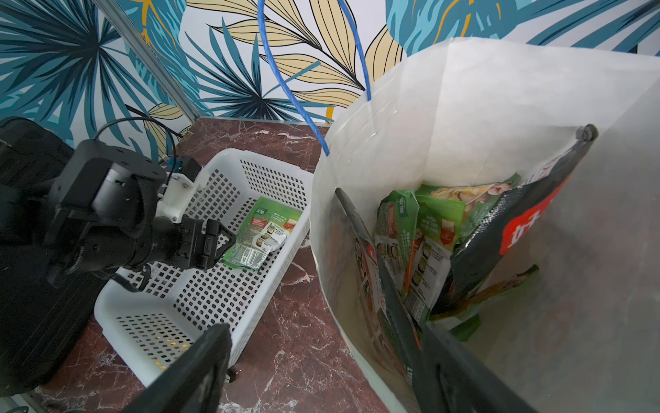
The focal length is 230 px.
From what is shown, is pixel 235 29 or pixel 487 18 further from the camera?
pixel 235 29

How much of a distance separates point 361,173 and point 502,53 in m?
0.171

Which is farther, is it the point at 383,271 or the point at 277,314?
the point at 277,314

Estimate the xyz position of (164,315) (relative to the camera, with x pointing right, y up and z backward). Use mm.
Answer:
(-297, -195, -430)

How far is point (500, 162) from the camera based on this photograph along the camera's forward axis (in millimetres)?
307

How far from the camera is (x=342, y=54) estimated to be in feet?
1.637

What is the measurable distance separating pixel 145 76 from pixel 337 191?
78.5cm

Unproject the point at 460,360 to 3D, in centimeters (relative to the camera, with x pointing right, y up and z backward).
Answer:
(4.2, -4.5, -7.2)

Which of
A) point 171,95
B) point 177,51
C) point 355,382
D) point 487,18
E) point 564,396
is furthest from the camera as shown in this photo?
point 171,95

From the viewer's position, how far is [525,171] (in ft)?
0.970

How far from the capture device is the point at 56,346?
17.11 inches

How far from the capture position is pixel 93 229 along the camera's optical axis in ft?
0.740

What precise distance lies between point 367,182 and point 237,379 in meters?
0.355

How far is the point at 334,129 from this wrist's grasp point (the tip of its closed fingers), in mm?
165

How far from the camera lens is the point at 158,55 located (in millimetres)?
671

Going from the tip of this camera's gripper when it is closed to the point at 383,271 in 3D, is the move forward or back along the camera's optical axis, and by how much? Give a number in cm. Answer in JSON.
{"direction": "forward", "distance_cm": 6.4}

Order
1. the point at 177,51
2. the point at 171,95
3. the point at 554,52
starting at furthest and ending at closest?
the point at 171,95 > the point at 177,51 > the point at 554,52

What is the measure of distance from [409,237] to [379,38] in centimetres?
38.0

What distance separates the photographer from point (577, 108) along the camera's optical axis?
0.218 metres

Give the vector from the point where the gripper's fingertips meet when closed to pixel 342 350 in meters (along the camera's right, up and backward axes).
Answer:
(0.028, -0.162, -0.264)

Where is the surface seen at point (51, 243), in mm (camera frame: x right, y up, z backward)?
(-238, -33, -202)

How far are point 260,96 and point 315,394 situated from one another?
2.163ft

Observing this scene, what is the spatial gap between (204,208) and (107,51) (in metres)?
0.498

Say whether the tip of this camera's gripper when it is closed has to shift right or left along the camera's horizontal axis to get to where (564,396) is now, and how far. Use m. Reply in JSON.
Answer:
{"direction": "right", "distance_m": 0.152}

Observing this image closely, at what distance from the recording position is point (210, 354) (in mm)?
83

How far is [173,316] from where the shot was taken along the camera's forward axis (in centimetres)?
43.8

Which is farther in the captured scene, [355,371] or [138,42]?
[138,42]
